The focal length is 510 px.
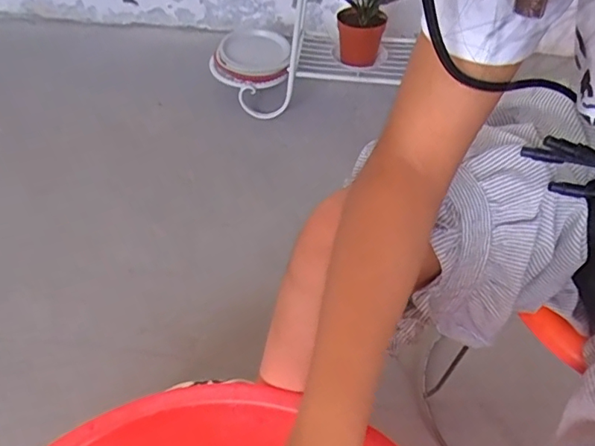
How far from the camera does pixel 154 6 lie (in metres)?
1.402

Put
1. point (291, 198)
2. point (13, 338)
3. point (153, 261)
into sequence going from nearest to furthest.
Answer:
point (13, 338), point (153, 261), point (291, 198)

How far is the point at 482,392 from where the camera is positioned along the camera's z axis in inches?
30.98

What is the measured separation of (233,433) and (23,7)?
1.682 metres

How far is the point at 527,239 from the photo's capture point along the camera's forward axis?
42.5cm

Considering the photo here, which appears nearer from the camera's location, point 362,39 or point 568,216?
point 568,216

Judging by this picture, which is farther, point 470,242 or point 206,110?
point 206,110

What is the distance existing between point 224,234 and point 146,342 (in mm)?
296

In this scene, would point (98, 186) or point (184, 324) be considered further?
point (98, 186)

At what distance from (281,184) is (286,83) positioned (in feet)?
0.864

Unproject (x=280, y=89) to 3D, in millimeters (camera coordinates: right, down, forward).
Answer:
(-40, -320, 1210)

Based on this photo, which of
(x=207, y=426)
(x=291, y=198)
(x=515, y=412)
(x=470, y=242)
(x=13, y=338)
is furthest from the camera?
(x=291, y=198)

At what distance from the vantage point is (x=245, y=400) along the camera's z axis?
59.6 centimetres

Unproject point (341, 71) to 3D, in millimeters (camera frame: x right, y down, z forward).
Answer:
(104, -356, 1187)

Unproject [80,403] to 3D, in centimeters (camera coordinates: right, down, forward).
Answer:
(-34.4, 28.6, 80.1)

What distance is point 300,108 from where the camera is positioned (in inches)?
47.20

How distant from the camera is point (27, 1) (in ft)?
5.442

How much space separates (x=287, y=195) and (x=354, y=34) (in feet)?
1.332

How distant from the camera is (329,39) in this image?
144.0 centimetres

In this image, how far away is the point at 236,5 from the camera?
139.3 cm

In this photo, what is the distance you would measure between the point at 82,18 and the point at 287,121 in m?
0.840

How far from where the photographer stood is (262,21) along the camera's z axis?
1411mm

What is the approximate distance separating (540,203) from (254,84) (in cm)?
87.6
